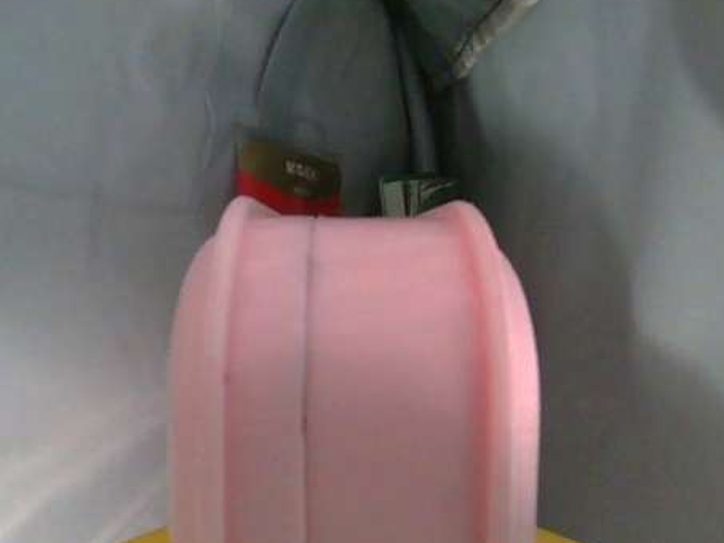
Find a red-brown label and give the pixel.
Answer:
[290, 181]

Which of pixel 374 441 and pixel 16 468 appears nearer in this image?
pixel 374 441

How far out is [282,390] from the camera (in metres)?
0.052

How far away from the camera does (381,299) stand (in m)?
0.057

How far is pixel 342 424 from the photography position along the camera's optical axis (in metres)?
0.053

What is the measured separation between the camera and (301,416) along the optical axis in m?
0.052

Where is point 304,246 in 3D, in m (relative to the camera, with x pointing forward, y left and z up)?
(0.061, 0.006, 0.002)

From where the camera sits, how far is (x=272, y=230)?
62 mm

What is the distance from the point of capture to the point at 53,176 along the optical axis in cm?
21.4

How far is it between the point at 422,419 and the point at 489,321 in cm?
1.0

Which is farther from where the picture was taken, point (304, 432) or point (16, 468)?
point (16, 468)

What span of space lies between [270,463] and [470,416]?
0.017 metres

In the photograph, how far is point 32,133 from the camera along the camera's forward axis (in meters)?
0.209

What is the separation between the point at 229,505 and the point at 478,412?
0.88 inches

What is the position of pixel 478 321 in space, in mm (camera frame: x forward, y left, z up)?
(56, -10, -5)

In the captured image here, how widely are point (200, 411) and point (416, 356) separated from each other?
0.019 meters

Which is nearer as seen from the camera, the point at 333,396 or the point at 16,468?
the point at 333,396

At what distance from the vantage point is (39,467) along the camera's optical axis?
203 mm
